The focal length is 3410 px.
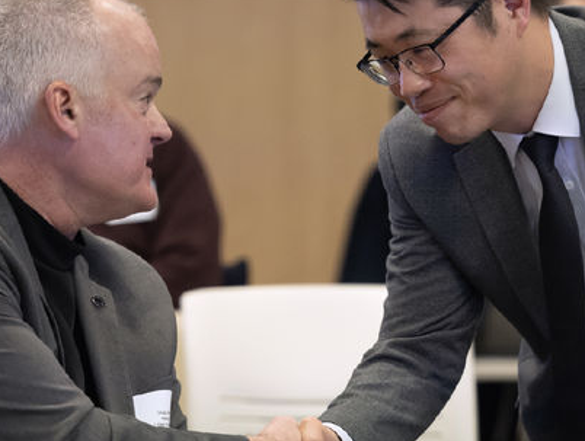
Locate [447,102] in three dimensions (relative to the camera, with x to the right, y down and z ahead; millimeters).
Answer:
(193, -147, 4247)

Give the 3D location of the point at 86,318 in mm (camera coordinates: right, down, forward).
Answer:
(-269, 127, 4456)

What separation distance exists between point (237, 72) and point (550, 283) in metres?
8.20

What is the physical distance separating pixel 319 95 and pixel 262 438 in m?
8.18

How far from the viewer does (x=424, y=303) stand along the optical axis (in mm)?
4907

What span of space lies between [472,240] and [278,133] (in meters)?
7.94

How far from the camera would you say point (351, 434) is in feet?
15.7

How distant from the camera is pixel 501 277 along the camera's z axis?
15.4 ft

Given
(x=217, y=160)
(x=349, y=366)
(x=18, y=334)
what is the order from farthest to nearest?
1. (x=217, y=160)
2. (x=349, y=366)
3. (x=18, y=334)

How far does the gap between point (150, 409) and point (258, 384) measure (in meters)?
2.32

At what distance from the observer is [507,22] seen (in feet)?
14.0

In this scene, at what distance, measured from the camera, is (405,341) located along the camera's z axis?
16.2ft

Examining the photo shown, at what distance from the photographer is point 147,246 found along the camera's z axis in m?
9.03

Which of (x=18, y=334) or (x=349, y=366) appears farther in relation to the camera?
(x=349, y=366)

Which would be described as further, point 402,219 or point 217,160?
point 217,160

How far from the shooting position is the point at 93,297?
4.56 meters

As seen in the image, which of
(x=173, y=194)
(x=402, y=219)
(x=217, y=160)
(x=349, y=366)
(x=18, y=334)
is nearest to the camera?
(x=18, y=334)

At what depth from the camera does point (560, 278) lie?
4.44 metres

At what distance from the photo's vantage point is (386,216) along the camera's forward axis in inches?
373

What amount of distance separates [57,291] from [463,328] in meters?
0.75

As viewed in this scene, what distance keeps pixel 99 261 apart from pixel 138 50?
0.37 m

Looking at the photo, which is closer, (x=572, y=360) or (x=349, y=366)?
(x=572, y=360)

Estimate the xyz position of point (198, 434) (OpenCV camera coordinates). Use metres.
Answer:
(-0.12, 0.27, 4.24)
